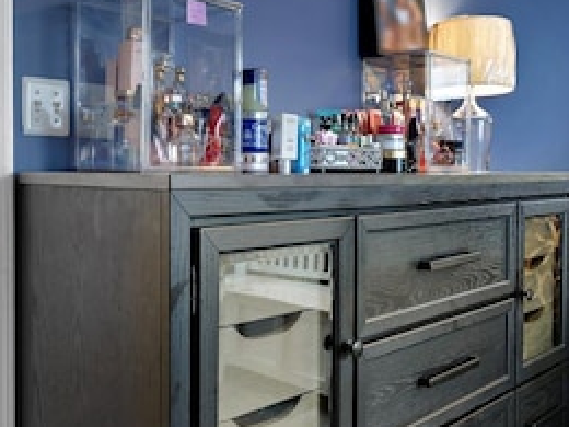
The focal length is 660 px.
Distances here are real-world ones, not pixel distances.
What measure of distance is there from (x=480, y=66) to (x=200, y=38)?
1.42 m

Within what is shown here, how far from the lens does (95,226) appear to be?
1.14 meters

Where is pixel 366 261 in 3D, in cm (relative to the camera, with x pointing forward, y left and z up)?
(141, -17, -10)

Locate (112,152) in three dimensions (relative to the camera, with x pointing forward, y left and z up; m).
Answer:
(1.42, 0.38, 0.14)

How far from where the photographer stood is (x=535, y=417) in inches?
83.5

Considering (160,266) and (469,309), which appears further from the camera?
(469,309)

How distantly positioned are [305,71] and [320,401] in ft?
3.72

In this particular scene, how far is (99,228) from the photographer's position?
3.71 feet

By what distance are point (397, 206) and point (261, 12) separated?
2.68 feet

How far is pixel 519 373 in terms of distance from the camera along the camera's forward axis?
202 centimetres

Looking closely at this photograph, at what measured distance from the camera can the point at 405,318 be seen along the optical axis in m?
1.54

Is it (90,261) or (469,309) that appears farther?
(469,309)

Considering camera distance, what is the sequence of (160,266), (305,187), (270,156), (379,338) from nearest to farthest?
1. (160,266)
2. (305,187)
3. (379,338)
4. (270,156)

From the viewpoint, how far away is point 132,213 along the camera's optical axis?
1064 millimetres

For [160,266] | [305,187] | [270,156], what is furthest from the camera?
[270,156]

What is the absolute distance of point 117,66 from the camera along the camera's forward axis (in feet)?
4.78

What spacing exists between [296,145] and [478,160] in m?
1.23

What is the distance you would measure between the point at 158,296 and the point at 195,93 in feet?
2.37

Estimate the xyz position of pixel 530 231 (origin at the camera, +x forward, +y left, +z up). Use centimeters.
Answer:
(210, -74, -5)

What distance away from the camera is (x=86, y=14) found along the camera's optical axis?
1438 mm

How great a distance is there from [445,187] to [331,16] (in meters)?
0.86

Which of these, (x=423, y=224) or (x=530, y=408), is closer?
(x=423, y=224)

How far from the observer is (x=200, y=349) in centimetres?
108
